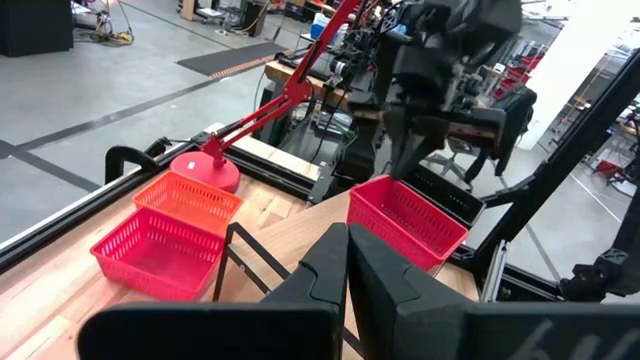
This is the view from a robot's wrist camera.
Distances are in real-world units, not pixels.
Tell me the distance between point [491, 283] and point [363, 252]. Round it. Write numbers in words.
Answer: seventy-three centimetres
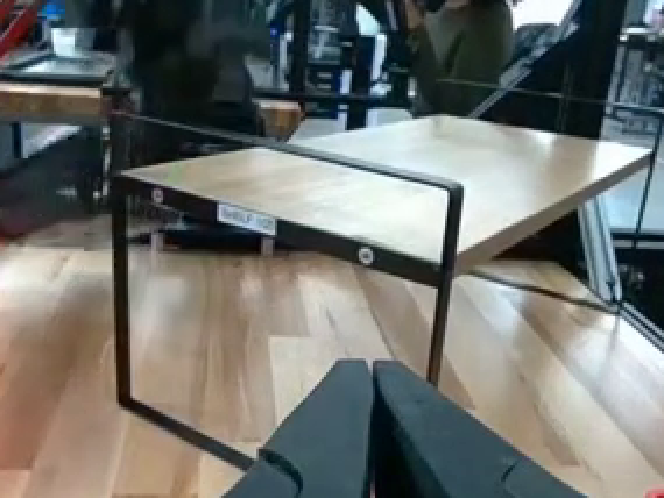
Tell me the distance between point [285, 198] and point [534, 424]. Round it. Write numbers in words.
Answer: twenty-four centimetres
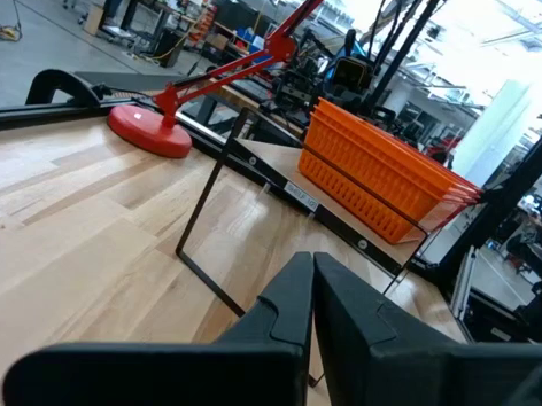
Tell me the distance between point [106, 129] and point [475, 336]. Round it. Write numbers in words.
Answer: eighty-five centimetres
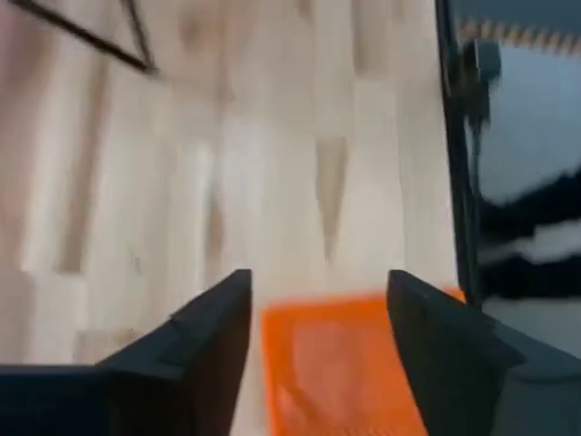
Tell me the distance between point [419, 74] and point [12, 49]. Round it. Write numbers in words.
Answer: thirty-nine centimetres
